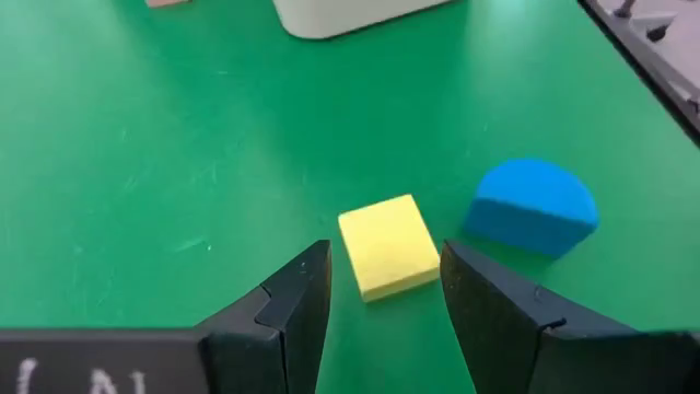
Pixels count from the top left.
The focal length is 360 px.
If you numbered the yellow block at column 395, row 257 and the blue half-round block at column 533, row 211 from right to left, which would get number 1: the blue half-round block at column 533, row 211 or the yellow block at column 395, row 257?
the blue half-round block
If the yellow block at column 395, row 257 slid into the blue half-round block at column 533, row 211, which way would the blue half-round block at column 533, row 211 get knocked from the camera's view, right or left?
right
